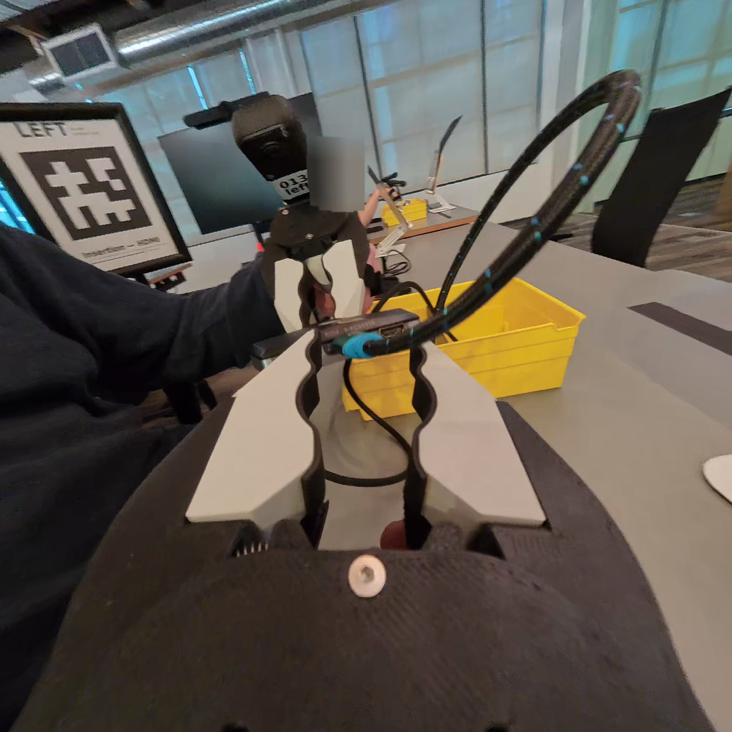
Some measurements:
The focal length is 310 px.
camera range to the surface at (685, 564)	21.8 centimeters
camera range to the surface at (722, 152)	384.0 centimeters
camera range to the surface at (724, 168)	388.9 centimeters
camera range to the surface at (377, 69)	401.2 centimeters
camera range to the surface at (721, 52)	362.2 centimeters
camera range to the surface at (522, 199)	463.1 centimeters
